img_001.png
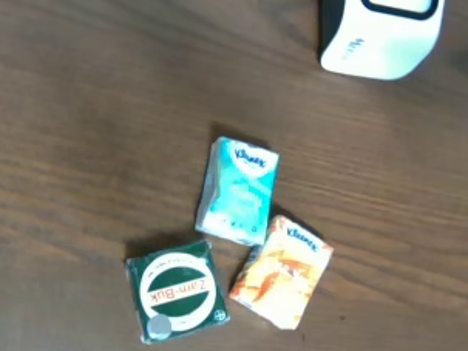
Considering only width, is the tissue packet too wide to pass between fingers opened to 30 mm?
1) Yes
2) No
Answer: 1
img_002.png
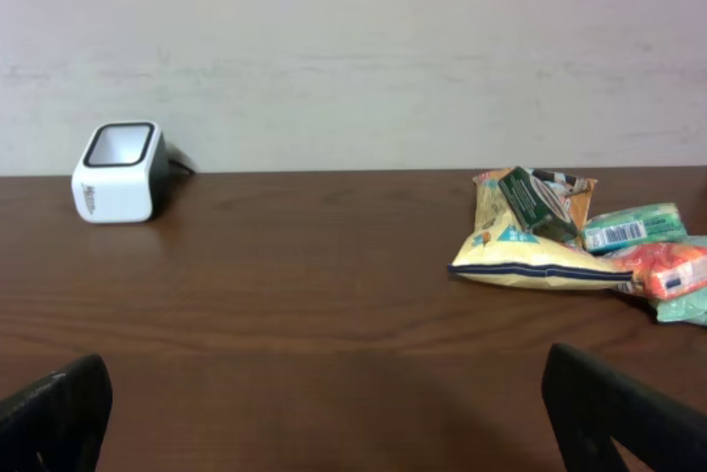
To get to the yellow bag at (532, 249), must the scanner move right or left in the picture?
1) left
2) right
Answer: 2
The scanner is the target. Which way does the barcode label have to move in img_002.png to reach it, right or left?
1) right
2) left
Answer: 2
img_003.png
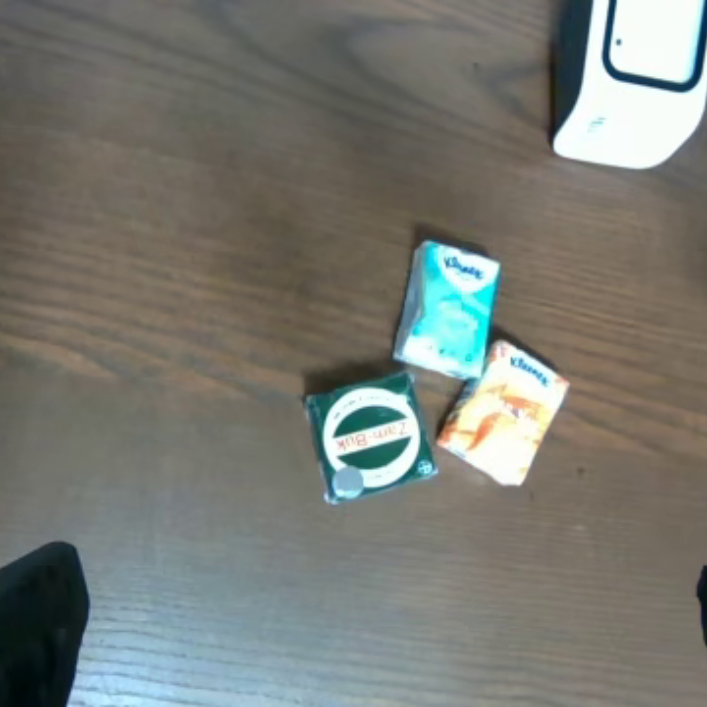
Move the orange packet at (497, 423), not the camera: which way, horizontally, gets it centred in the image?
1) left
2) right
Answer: 1
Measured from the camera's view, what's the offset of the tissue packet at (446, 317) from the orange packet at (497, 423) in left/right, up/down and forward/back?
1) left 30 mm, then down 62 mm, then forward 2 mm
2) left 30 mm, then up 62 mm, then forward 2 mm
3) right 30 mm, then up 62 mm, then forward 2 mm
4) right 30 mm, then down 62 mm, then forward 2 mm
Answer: 2
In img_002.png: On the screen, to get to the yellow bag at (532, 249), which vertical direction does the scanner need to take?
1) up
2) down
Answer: 2
